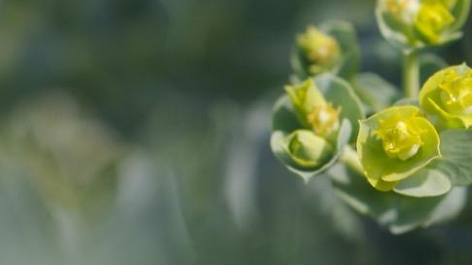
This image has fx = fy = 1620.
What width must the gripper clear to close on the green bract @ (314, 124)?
15 mm
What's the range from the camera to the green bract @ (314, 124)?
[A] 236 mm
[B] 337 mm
A
